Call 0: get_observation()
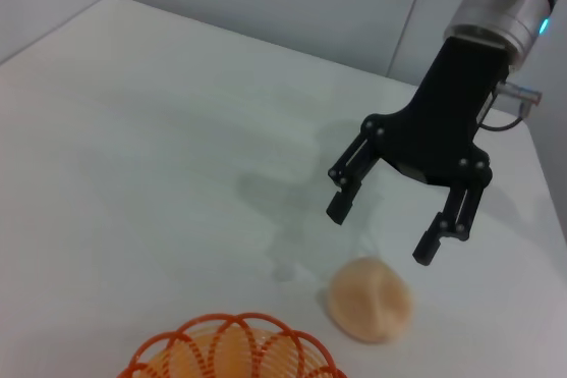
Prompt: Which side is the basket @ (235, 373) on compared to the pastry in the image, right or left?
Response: left

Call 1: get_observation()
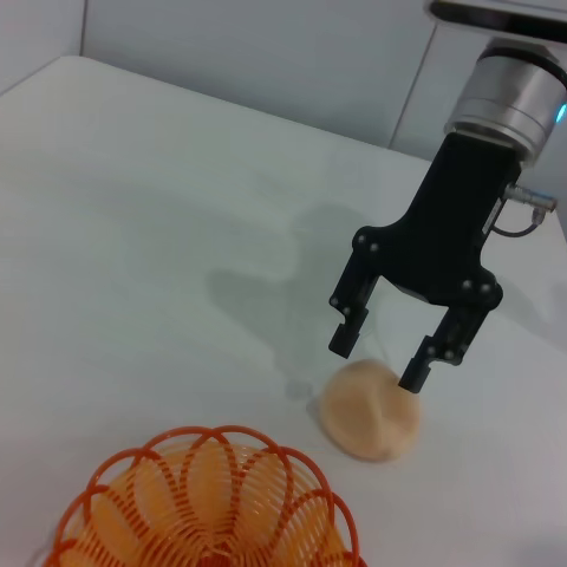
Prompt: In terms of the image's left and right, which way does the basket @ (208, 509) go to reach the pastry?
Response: right

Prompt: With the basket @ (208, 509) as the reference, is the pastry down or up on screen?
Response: up

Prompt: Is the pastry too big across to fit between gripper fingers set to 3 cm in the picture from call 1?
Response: yep

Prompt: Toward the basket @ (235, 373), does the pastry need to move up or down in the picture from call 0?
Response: down

